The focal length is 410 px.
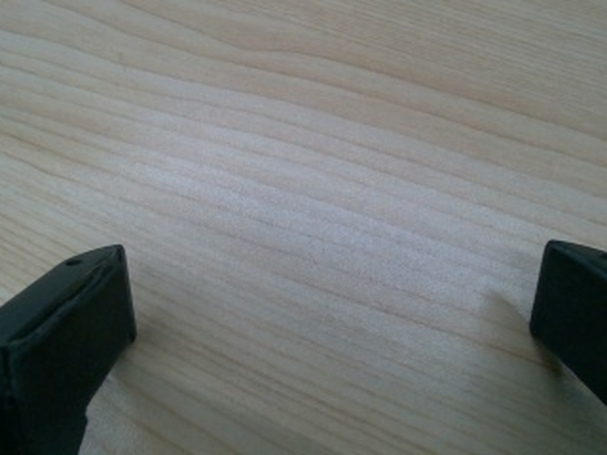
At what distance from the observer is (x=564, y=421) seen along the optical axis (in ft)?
0.296

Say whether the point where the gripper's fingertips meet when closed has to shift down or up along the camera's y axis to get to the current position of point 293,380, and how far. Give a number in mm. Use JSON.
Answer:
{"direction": "down", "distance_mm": 28}

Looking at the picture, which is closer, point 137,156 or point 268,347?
point 268,347

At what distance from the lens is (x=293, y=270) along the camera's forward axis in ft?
0.344

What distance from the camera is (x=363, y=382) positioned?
0.093 meters

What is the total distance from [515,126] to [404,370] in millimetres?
83

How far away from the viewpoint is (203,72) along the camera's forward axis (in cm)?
13.5

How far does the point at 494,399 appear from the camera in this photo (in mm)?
92

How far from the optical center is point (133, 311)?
9.6cm

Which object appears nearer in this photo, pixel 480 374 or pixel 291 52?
pixel 480 374

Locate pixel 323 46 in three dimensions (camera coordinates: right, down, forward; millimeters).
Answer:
(7, -62, 141)

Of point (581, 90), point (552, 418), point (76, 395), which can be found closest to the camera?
point (76, 395)

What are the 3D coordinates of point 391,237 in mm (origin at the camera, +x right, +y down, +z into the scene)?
(23, 3, 109)

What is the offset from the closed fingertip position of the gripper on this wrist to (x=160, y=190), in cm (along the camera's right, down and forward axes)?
(-4.7, -1.7, 0.2)

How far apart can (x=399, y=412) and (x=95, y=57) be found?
5.59 inches

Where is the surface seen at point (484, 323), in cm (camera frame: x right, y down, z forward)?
(4.4, 2.3, 10.0)

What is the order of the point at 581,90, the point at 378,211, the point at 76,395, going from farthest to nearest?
the point at 581,90
the point at 378,211
the point at 76,395

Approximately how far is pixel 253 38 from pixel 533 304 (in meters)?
0.119

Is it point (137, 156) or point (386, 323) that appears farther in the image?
point (137, 156)

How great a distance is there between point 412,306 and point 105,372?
6.9 cm

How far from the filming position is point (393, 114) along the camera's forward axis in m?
0.128

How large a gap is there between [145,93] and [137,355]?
82mm

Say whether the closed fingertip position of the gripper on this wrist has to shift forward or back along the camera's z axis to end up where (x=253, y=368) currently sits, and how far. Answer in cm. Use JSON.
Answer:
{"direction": "back", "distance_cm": 1.9}

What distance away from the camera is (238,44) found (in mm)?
141

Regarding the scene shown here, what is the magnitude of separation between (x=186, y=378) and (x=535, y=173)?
0.109 m

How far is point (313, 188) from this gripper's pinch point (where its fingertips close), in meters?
0.018

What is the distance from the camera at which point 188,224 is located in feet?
0.361
